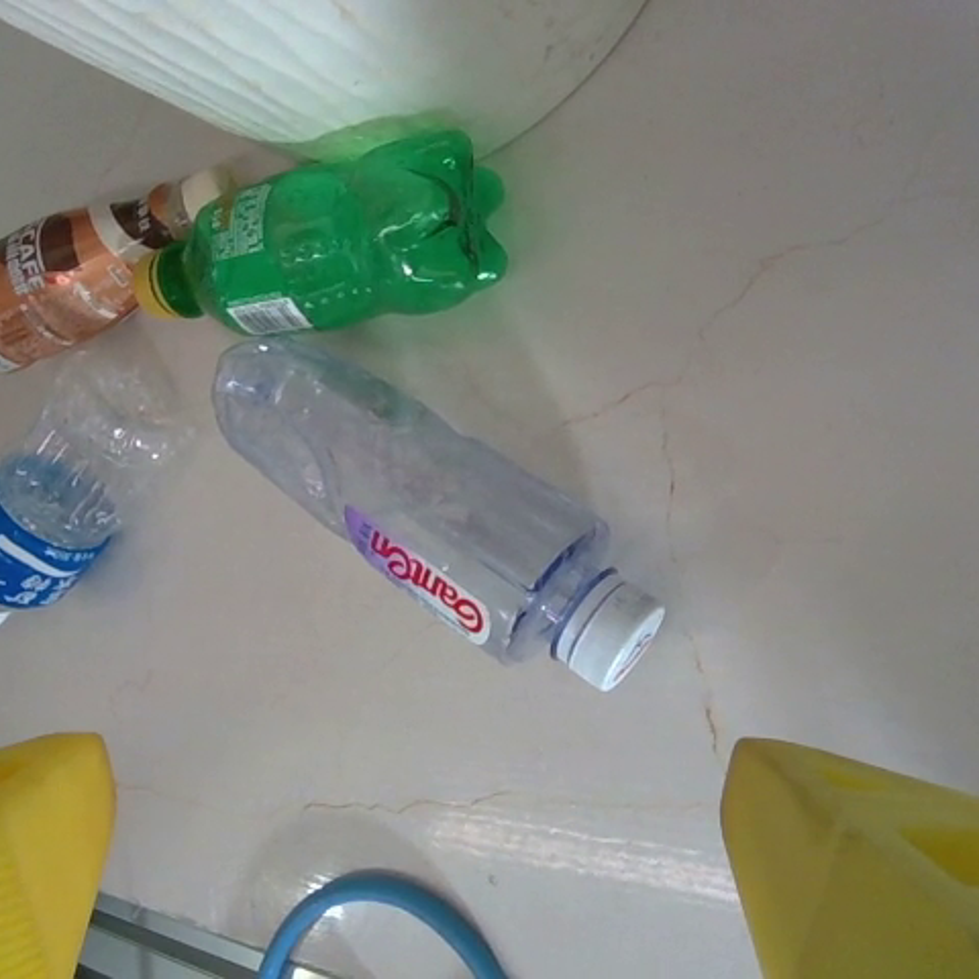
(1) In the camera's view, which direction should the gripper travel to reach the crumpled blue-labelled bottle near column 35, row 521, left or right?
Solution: left
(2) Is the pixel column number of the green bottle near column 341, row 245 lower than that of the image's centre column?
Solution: yes
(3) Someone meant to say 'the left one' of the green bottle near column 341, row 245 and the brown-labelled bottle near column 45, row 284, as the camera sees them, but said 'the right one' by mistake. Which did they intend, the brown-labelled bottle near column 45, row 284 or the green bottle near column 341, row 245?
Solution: the brown-labelled bottle
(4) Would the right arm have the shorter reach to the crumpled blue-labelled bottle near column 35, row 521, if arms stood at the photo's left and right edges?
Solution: no
